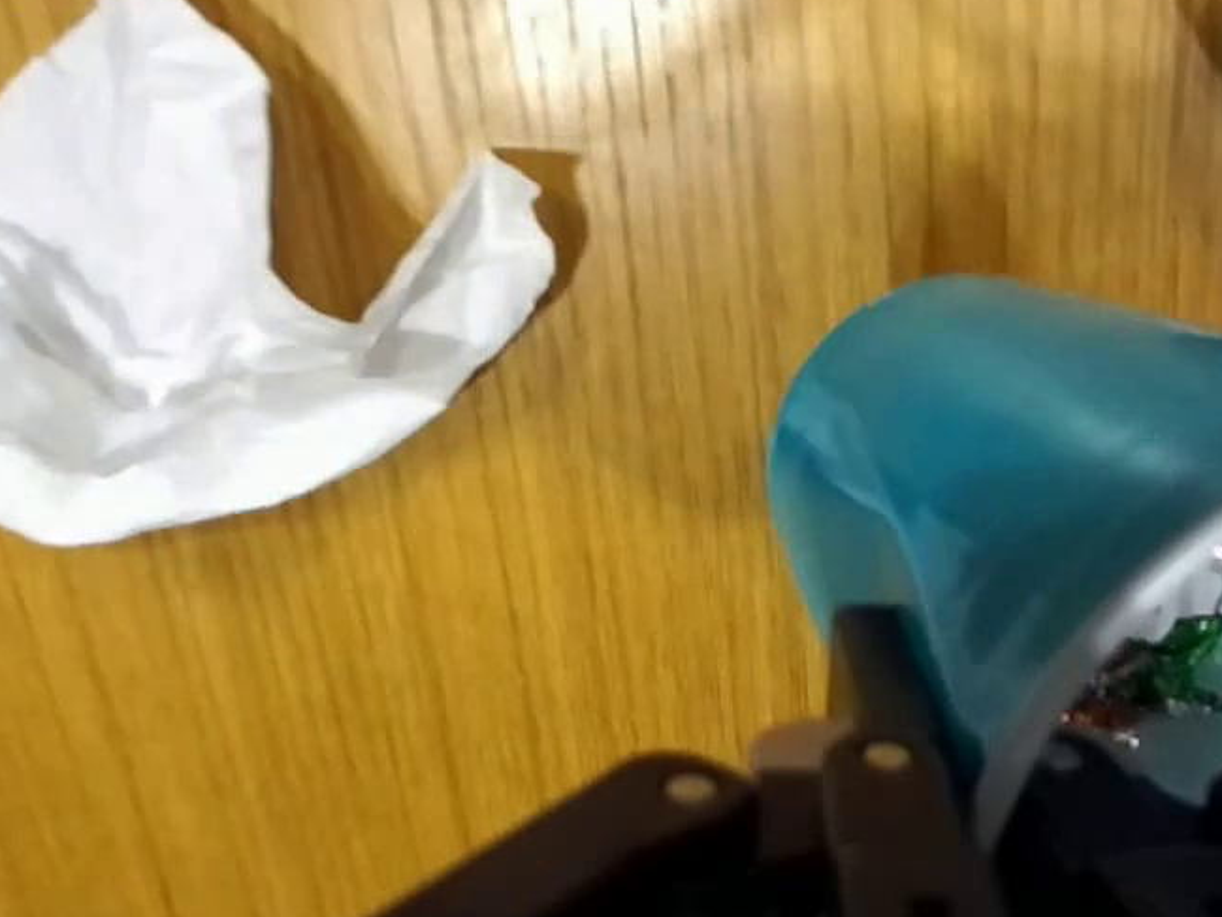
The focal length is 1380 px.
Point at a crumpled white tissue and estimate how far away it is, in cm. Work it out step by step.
Pixel: (138, 319)
Edge pixels: (28, 67), (338, 479)
Apparent span = sqrt((338 - 28)**2 + (479 - 67)**2) = 516 px
Actual span ~ 11.9 cm
Depth = focal length * actual span / apparent span = 1380 * 11.9 / 516 = 31.8 cm
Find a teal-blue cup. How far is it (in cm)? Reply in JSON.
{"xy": [1040, 434], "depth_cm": 14.8}
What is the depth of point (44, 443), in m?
0.35
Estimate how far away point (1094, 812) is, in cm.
11.9
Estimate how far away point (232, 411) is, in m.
0.34
